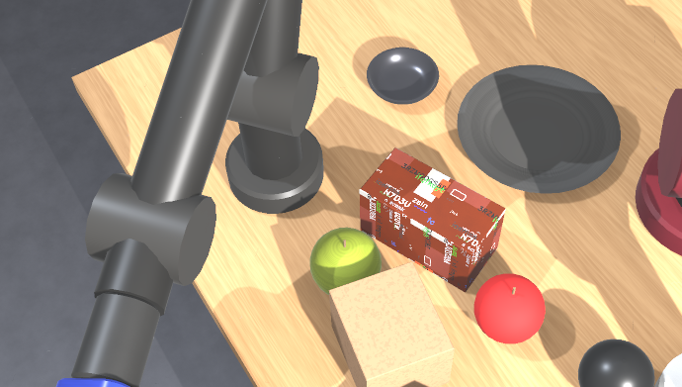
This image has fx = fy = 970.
Q: What's the depth to pixel column 441, row 62?
A: approx. 113.9 cm
Q: Of the two, the bowl at column 402, row 75 and the box at column 430, row 219, which one is farther back?
A: the bowl
Q: Compared with pixel column 633, row 41, is pixel column 392, row 296 farther from the camera? (yes/no)
A: no
